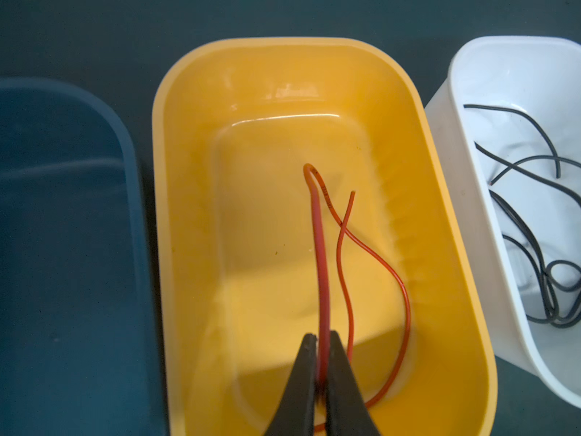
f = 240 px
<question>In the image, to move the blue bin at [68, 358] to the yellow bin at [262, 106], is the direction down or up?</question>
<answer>Up</answer>
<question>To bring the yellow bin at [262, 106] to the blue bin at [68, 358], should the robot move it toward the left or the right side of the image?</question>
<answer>Left</answer>
